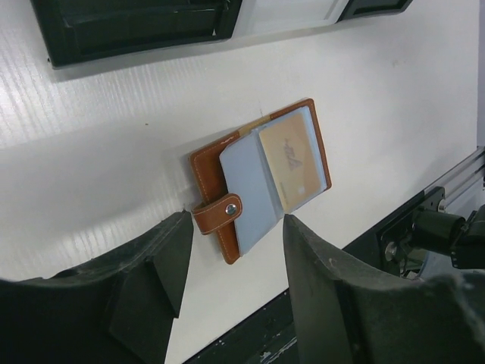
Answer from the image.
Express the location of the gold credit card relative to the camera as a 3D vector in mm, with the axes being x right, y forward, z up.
(38, 286, 41)

